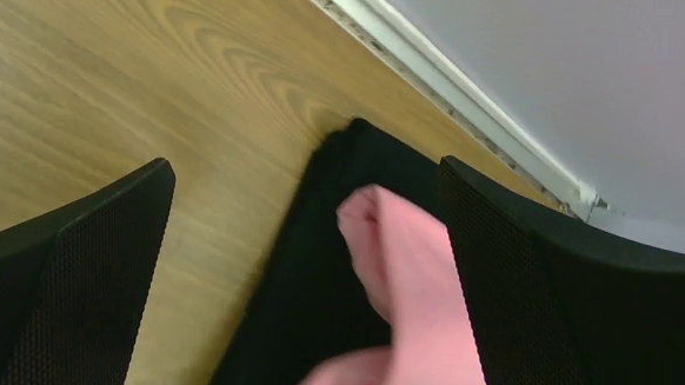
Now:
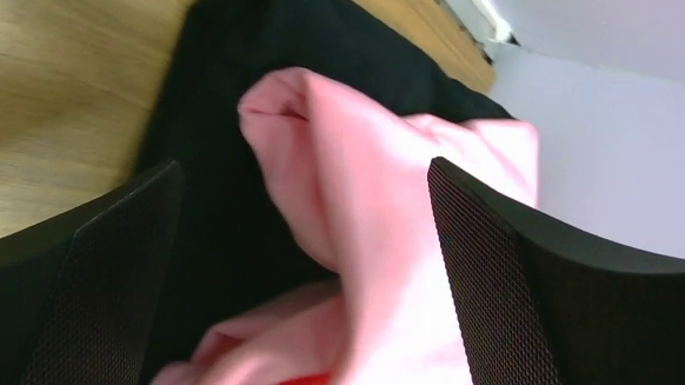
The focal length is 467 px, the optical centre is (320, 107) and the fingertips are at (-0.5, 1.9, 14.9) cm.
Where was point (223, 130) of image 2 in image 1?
[328, 228]
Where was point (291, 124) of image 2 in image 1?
[369, 225]
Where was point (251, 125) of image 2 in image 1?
[344, 223]
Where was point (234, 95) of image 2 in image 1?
[335, 203]
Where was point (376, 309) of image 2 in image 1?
[414, 348]
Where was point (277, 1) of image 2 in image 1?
[358, 144]
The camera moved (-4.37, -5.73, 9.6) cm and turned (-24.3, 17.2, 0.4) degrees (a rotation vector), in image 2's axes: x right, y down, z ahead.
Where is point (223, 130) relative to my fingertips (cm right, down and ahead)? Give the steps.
Match in image 1: (328, 228)
Lens distortion: small
Corrected for the turn = (328, 228) rotated by (24.3, -17.2, -0.4) degrees = (183, 26)
Disparity in y = 26 − 130 = -104 px
Pixels from centre = 26 − 107 = -81 px
Depth = (focal length × move down − pixels from centre × move ahead) ÷ disparity = (467 × (-5.73) − (-81) × 9.6) ÷ (-104) = (-2675.91 − (-777.6)) ÷ (-104) = -1898.31 ÷ (-104) = 18.3 cm
Right of the camera = (x − centre x) × depth ÷ focal length = (223 − 320) × 18.3 ÷ 467 = -3.8 cm
Down from the camera = (y − centre y) × depth ÷ focal length = (130 − 107) × 18.3 ÷ 467 = 0.9 cm
Offset = (right, down, depth) − fingertips = (-3.8, 0.9, 18.3) − (-0.5, 1.9, 14.9) = (-3.3, -1.0, 3.4) cm
Between the fingers? no
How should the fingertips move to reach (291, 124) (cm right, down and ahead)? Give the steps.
Match in image 1: (369, 225)
Lens distortion: small
Corrected for the turn = (369, 225) rotated by (24.3, -17.2, -0.4) degrees = (226, 23)
Disparity in y = 23 − 124 = -101 px
Pixels from centre = 23 − 107 = -84 px
Depth = (focal length × move down − pixels from centre × move ahead) ÷ disparity = (467 × (-5.73) − (-84) × 9.6) ÷ (-101) = (-2675.91 − (-806.4)) ÷ (-101) = -1869.51 ÷ (-101) = 18.5 cm
Right of the camera = (x − centre x) × depth ÷ focal length = (291 − 320) × 18.5 ÷ 467 = -1.1 cm
Down from the camera = (y − centre y) × depth ÷ focal length = (124 − 107) × 18.5 ÷ 467 = 0.7 cm
Offset = (right, down, depth) − fingertips = (-1.1, 0.7, 18.5) − (-0.5, 1.9, 14.9) = (-0.6, -1.2, 3.6) cm
Between the fingers? no
